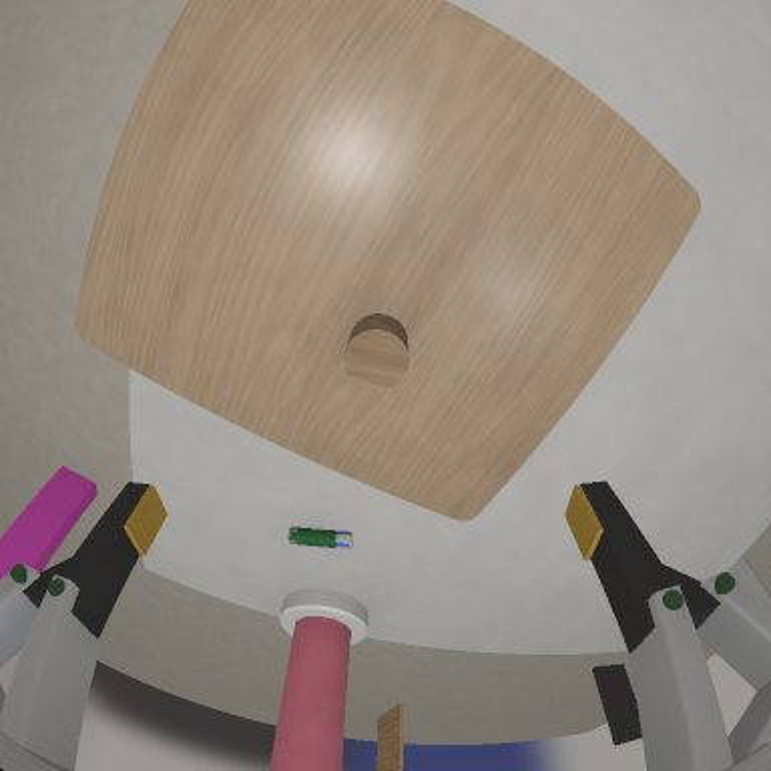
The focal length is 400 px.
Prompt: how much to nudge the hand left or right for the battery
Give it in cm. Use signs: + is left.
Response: 5.0

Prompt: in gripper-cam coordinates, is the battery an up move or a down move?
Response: down

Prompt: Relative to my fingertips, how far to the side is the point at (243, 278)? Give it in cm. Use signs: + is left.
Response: 7.6

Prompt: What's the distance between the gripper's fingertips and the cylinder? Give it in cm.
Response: 11.9

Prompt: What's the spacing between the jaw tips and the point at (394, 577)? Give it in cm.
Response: 27.8

